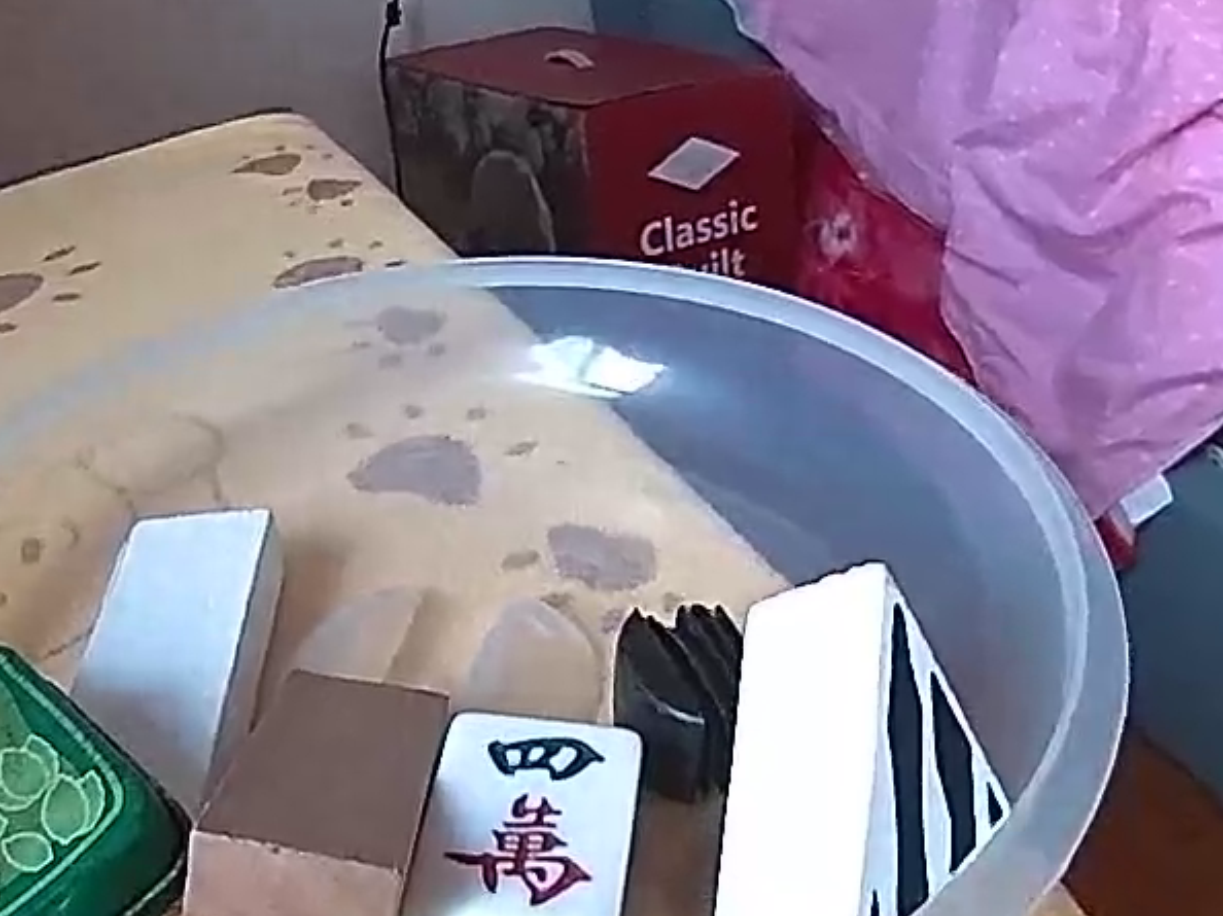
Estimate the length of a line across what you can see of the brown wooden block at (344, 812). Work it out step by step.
True size ≈ 2.7 cm
Edge pixels: (218, 782), (416, 830)
Size in pixels = sqrt((416 - 218)^2 + (830 - 782)^2) = 204 px
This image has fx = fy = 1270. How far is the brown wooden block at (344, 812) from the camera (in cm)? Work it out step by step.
Distance from the camera = focal length * true size / size in pixels = 1270 * 2.7 / 204 = 16.8 cm
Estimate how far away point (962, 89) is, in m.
1.097
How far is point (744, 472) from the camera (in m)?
0.271
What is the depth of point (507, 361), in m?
0.311
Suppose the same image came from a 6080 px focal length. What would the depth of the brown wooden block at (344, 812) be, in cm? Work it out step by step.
Distance from the camera = focal length * true size / size in pixels = 6080 * 2.7 / 204 = 80.5 cm
